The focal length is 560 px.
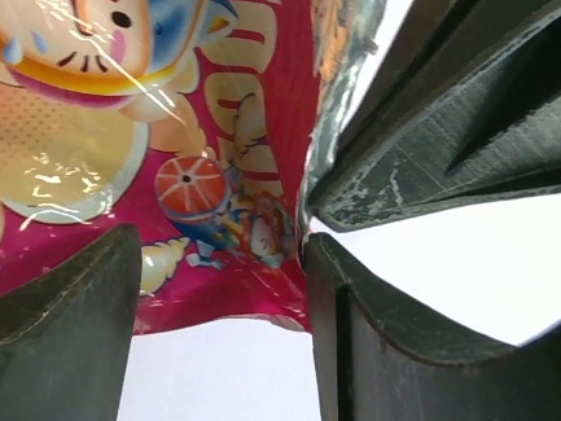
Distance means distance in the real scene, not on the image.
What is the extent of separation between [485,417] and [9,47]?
128mm

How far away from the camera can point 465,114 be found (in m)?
0.14

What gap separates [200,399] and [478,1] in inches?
20.71

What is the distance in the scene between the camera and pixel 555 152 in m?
0.15

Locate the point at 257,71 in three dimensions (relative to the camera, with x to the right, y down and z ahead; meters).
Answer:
(-0.007, -0.042, 0.167)

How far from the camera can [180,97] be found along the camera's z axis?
0.15 meters

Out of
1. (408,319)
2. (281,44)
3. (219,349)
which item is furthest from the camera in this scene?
(219,349)

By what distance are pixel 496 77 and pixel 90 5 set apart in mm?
102

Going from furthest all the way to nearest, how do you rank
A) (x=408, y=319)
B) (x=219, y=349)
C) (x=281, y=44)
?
(x=219, y=349) → (x=281, y=44) → (x=408, y=319)

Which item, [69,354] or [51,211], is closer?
[69,354]

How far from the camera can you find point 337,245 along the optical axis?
0.13 metres

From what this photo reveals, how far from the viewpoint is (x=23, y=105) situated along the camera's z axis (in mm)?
134

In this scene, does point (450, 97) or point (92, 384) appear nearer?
point (92, 384)

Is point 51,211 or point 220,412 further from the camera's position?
point 220,412

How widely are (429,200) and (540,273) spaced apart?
43.2 centimetres

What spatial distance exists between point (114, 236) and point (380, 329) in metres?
0.07

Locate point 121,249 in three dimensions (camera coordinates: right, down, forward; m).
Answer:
(-0.036, 0.009, 0.125)

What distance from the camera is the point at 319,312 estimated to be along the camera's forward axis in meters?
0.12

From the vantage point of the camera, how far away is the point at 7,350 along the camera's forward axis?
6.9 cm

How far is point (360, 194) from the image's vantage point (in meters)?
0.14

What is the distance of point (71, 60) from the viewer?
0.439ft

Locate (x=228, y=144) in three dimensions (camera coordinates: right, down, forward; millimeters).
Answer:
(-16, -20, 166)

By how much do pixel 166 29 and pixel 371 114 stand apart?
63mm
